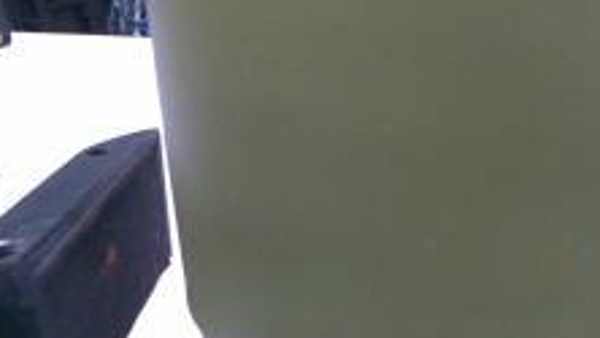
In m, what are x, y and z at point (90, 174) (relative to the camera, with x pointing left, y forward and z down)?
(0.028, 0.082, 0.001)

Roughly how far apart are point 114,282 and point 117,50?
451 millimetres

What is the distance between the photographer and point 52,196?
77 mm

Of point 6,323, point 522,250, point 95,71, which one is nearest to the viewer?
point 522,250

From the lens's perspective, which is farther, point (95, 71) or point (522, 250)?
point (95, 71)

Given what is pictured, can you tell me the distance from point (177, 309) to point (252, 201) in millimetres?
149

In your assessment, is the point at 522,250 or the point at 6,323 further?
the point at 6,323

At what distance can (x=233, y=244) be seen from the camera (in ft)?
0.136

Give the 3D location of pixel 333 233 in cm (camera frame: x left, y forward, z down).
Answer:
(-0.2, 3.9, 0.4)

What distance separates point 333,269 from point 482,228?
1.0cm

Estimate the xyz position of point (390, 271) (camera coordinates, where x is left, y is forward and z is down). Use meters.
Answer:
(-0.006, 0.040, 0.007)

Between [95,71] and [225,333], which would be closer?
[225,333]

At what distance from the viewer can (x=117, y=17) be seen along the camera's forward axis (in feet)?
7.364

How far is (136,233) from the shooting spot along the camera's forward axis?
0.285 feet

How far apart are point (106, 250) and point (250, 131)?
4.8cm

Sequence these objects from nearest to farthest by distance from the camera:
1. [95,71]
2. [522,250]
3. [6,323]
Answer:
[522,250]
[6,323]
[95,71]

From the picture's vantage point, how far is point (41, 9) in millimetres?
1924

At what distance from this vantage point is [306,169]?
3.8 centimetres

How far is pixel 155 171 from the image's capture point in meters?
0.092

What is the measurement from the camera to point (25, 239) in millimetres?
68

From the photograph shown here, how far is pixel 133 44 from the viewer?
51.7cm
